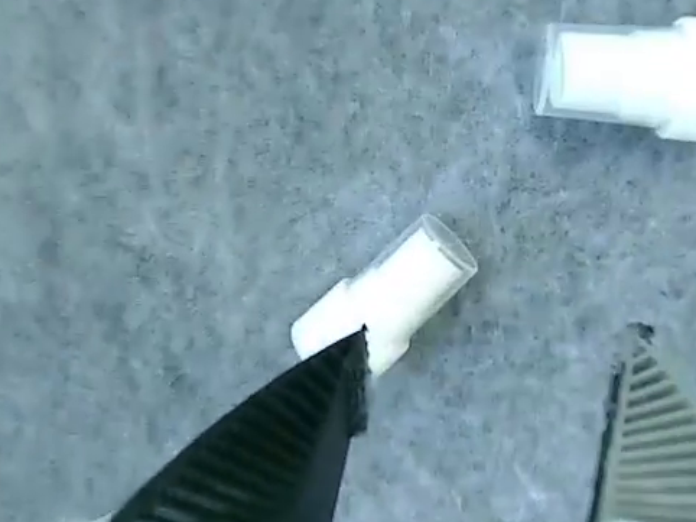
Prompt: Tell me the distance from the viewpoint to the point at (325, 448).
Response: From where the picture was taken, the point at (325, 448) is about 10.4 centimeters away.

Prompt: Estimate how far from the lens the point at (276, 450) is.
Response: The depth of the point at (276, 450) is 9.8 centimeters.

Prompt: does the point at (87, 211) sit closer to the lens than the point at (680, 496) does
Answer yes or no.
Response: No.

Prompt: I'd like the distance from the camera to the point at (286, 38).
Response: The estimated depth of the point at (286, 38) from the camera is 13.6 centimeters.

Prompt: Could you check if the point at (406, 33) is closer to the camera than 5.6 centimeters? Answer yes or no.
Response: No.

